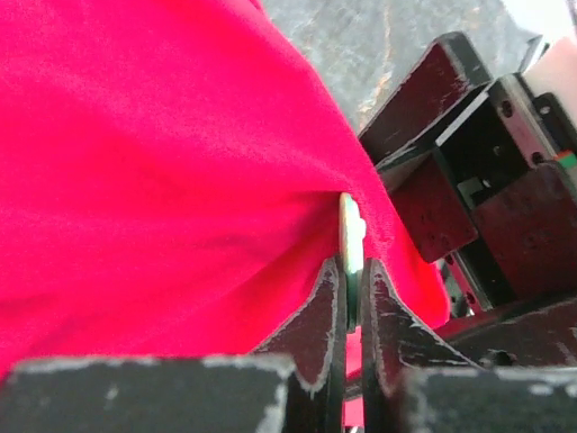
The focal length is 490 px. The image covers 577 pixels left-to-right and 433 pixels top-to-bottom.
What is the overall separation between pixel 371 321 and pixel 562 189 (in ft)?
0.270

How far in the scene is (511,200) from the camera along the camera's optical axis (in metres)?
0.155

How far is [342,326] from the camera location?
0.091 m

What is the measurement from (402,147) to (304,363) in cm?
10.7

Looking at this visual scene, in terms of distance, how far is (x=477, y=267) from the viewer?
186mm

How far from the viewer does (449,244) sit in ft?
0.623

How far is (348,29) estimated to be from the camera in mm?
372

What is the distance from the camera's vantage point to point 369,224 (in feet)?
0.487

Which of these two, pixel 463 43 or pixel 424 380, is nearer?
pixel 424 380

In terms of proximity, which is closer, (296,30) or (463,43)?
(463,43)

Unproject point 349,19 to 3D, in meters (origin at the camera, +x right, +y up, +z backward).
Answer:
(0.048, 0.154, -0.374)

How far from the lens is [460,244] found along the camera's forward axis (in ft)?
0.609

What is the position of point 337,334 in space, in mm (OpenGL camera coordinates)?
(9, -22, -89)

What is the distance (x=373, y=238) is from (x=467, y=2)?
42.8 cm

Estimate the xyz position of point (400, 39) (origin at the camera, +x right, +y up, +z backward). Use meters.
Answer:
(0.097, 0.152, -0.405)

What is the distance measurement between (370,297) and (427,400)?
0.076 m

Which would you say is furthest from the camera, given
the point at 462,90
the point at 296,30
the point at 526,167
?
the point at 296,30

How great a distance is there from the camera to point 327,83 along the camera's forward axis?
350 millimetres

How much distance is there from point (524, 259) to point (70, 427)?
0.508 ft

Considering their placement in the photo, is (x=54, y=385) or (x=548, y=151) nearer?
(x=54, y=385)

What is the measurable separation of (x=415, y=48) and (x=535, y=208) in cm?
30.8

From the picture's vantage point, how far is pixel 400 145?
163mm

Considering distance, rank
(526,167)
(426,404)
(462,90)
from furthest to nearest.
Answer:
(526,167) → (462,90) → (426,404)
